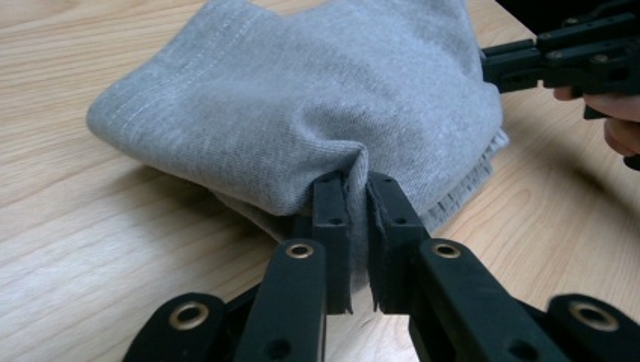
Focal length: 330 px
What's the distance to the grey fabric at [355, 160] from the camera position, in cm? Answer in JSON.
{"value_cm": 10.6}
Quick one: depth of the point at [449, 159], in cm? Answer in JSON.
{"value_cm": 13.3}
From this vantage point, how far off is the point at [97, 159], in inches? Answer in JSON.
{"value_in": 5.1}
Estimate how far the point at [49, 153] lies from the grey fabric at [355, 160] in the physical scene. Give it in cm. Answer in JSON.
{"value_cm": 11.5}
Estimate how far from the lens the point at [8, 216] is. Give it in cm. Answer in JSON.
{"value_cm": 10.8}
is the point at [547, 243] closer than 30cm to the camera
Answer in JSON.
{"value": true}
